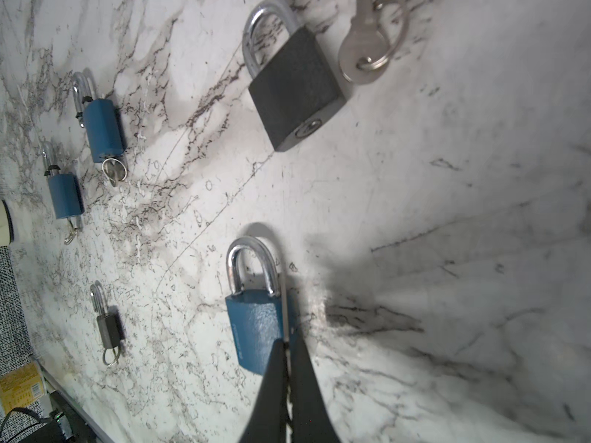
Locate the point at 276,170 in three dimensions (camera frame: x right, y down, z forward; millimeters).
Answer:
(-9, -22, 112)

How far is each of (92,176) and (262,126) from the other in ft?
0.67

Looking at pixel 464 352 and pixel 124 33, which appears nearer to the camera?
pixel 464 352

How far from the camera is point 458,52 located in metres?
0.07

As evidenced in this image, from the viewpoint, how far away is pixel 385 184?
88mm

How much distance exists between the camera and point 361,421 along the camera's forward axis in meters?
0.11

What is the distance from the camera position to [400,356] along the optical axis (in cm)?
9.6

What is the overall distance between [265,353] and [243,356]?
1.7 centimetres

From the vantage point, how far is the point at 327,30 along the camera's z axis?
0.09 m

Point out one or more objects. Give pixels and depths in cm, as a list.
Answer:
- table [486,191]: 7.3 cm
- blue padlock [255,329]: 11.7 cm

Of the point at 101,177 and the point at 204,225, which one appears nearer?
the point at 204,225

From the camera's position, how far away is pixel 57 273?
1.122 feet

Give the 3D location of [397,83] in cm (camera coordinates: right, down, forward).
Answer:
(3.3, -4.2, 8.0)

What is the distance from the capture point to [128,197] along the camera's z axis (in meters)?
0.19

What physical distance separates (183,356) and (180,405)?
47 mm

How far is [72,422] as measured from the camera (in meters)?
0.40

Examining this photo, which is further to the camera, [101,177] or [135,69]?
[101,177]
